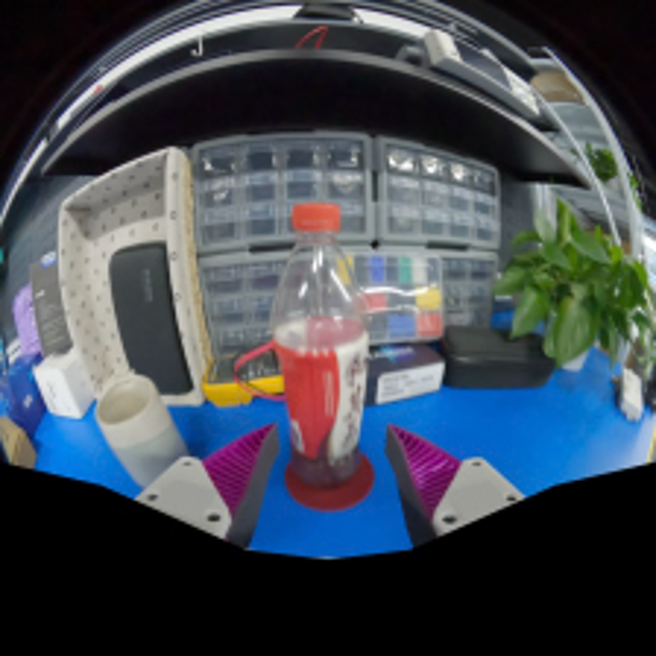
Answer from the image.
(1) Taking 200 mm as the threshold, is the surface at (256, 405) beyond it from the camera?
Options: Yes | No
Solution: Yes
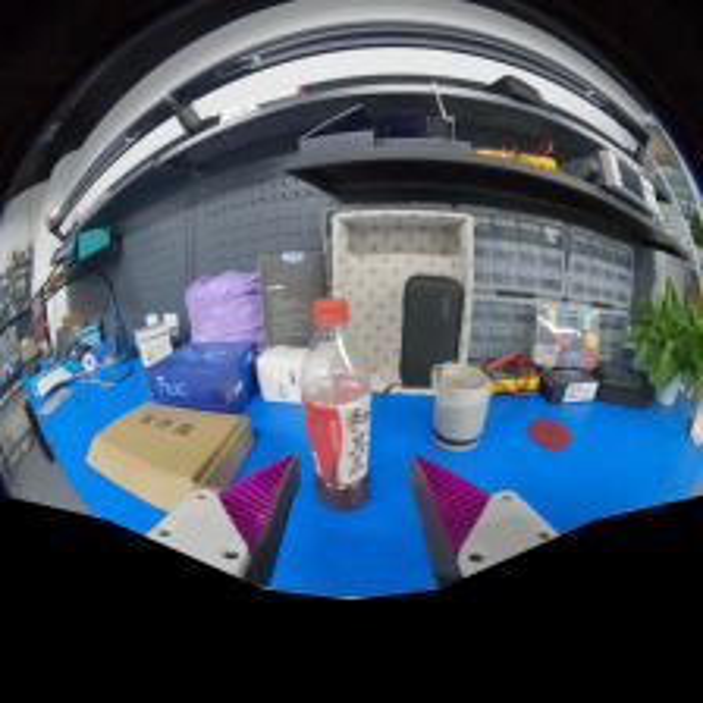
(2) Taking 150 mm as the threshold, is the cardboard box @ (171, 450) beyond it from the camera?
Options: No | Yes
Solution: Yes
